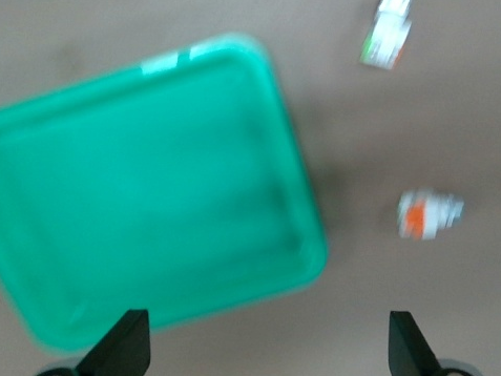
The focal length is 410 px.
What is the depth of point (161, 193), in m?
0.430
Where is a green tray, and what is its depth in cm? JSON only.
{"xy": [144, 187], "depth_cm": 42.7}
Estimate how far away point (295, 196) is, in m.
0.413
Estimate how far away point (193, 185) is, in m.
0.430
